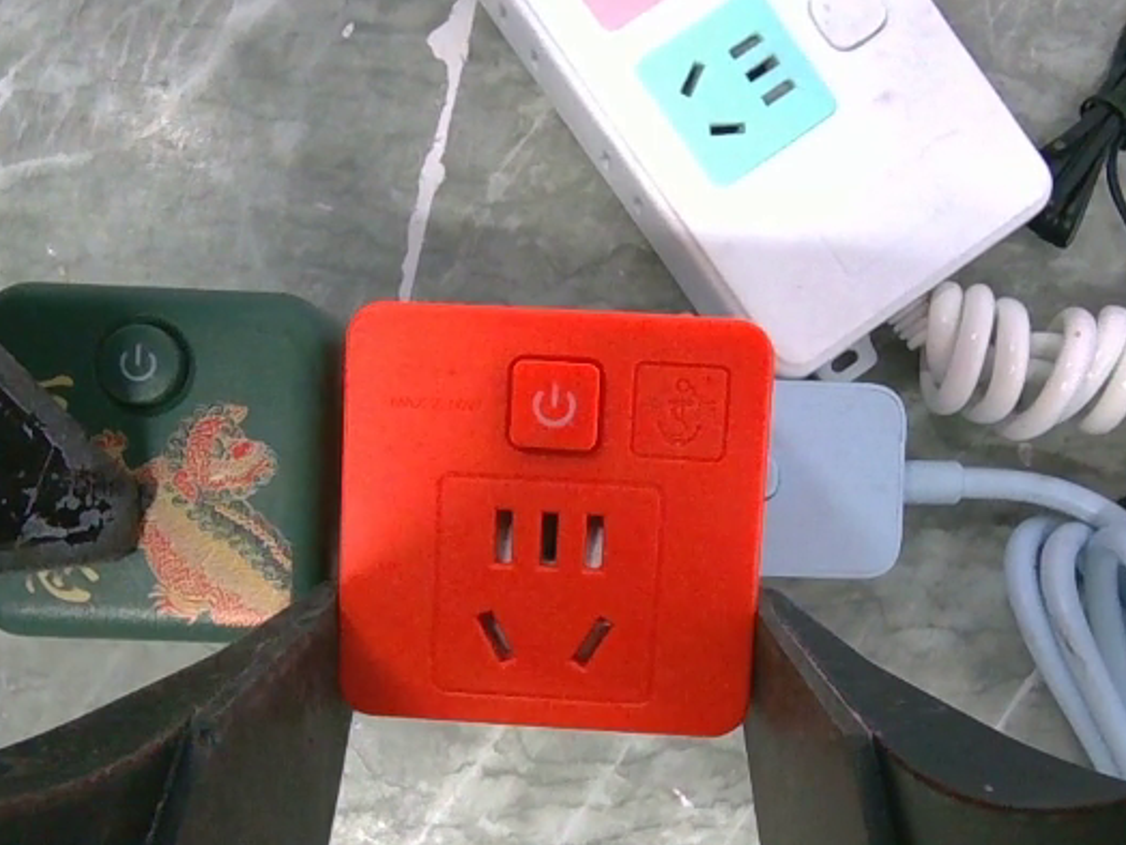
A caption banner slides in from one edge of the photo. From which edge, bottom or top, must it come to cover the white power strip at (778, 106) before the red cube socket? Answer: top
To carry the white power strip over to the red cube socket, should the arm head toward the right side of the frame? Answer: no
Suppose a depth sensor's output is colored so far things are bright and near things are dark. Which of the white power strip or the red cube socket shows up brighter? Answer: the white power strip
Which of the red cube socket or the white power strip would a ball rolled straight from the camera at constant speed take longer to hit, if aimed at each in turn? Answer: the white power strip
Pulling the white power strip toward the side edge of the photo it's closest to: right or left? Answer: right
